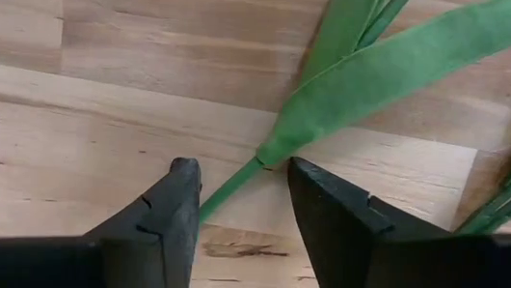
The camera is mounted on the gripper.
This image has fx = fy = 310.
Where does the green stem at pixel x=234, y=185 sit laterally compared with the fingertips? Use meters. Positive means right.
-0.007

